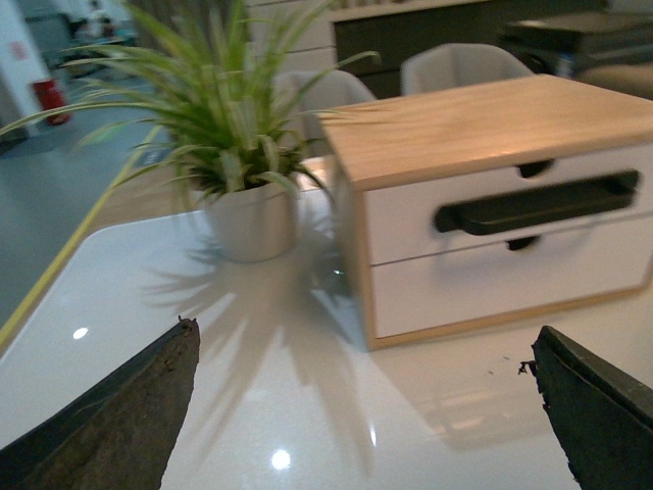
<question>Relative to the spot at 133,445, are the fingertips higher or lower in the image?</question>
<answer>higher</answer>
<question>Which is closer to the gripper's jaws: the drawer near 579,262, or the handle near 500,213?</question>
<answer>handle</answer>
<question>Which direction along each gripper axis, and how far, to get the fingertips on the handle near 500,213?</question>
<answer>0.146 m right / 0.082 m down / 0.250 m forward</answer>
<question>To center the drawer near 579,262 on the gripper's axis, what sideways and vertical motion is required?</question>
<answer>0.268 m right / 0.163 m down</answer>
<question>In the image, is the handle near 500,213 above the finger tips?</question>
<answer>yes</answer>
